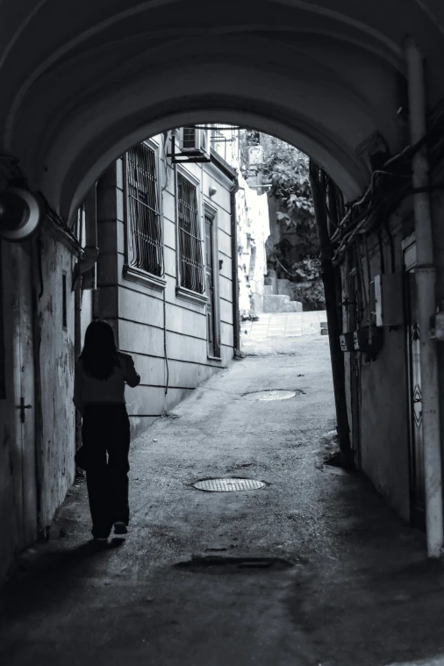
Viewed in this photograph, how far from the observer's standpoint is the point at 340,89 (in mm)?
6949

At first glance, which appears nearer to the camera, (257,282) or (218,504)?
(218,504)

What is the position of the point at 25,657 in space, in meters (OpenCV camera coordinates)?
(-0.95, 1.57, 3.95)

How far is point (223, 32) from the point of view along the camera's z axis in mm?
6124

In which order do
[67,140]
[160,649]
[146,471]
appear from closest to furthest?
[160,649], [67,140], [146,471]

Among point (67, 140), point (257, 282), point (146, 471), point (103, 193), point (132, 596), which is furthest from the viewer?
point (257, 282)

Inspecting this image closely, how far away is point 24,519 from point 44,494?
73cm

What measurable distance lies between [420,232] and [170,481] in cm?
453

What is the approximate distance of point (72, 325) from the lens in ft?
28.6

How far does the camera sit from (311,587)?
5085 mm

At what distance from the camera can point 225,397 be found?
13.5 m

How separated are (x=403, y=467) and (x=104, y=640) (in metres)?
3.24

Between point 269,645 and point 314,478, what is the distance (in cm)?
466

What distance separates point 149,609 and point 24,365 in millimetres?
2138

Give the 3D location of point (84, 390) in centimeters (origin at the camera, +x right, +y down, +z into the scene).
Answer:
(-108, 46, 647)

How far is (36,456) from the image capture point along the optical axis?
6.43 m

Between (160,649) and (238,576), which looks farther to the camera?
(238,576)

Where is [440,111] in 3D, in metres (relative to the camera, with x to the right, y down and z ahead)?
(1.34, -1.36, 5.03)

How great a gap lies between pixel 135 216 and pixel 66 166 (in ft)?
13.3

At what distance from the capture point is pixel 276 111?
26.3 feet

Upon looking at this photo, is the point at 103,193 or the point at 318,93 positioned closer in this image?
the point at 318,93

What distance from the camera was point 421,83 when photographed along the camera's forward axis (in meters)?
5.36

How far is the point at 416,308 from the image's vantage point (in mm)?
6146
